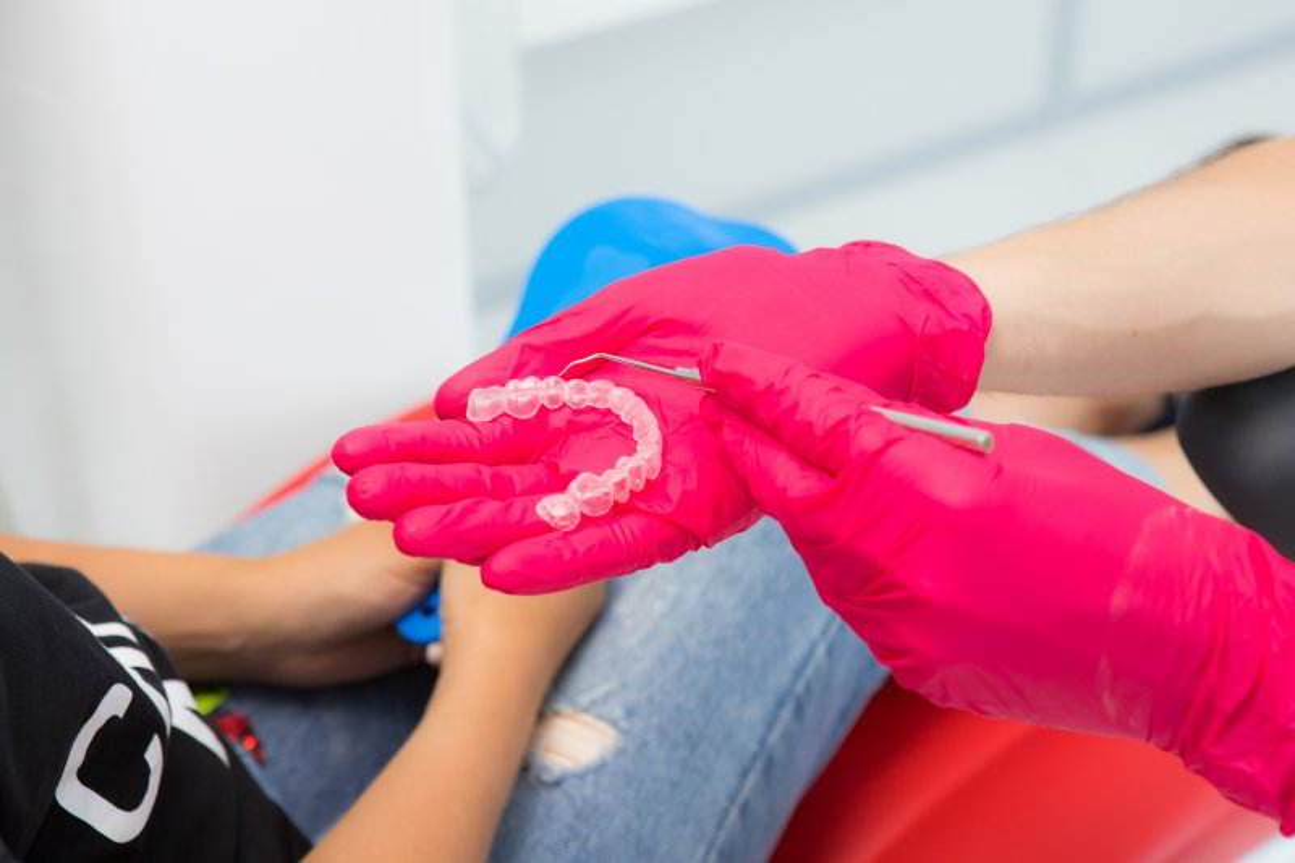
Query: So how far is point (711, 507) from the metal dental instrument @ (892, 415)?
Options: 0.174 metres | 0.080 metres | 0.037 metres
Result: 0.080 metres
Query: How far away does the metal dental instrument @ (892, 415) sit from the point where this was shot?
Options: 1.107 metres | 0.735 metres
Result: 0.735 metres
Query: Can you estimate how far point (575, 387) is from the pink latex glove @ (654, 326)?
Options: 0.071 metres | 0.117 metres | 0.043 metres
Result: 0.043 metres
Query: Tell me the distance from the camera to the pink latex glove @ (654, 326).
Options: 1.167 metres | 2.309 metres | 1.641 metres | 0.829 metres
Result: 0.829 metres
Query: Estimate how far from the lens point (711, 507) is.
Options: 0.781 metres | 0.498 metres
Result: 0.781 metres
